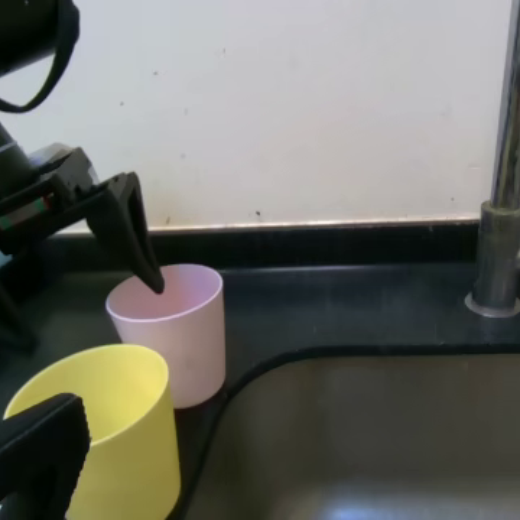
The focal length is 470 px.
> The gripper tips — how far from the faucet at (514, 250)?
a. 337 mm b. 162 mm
a
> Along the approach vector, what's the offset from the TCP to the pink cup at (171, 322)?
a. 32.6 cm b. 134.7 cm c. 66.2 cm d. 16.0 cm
d
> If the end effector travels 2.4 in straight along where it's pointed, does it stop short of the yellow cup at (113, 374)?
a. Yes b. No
a
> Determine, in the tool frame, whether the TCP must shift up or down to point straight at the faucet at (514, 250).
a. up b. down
b
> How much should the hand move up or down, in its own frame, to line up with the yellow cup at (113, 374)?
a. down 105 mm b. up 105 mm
a
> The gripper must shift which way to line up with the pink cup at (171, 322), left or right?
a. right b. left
b
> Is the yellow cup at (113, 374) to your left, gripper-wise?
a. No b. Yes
b
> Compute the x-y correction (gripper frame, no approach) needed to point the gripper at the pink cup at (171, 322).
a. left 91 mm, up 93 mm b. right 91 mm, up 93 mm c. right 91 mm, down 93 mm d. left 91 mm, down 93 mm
d
